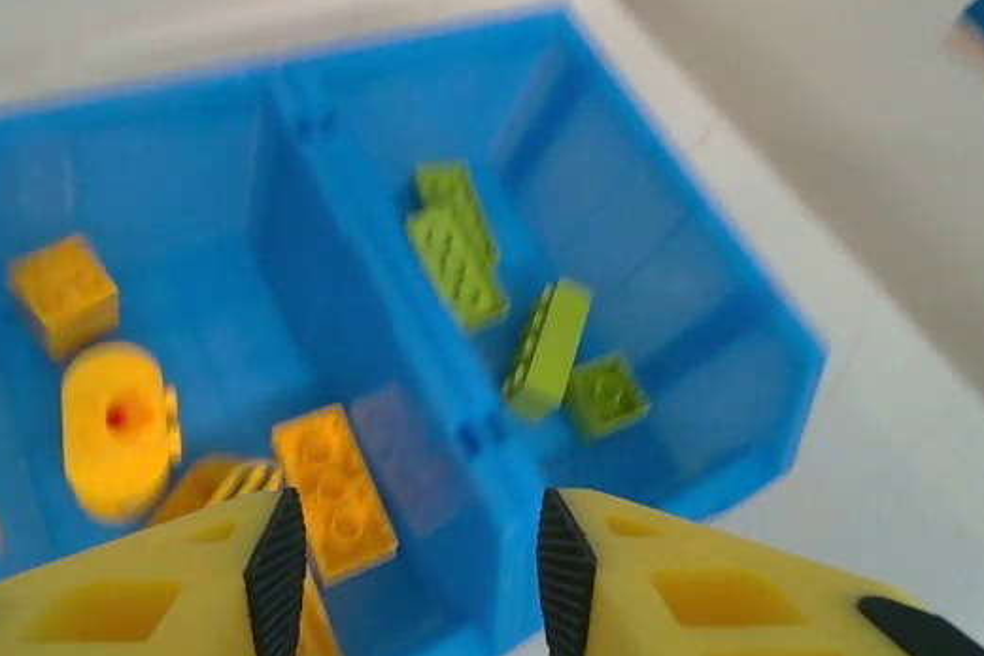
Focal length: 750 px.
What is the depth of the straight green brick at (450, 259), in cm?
39.2
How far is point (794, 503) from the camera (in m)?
0.386
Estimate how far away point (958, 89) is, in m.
0.453
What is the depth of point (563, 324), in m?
0.366
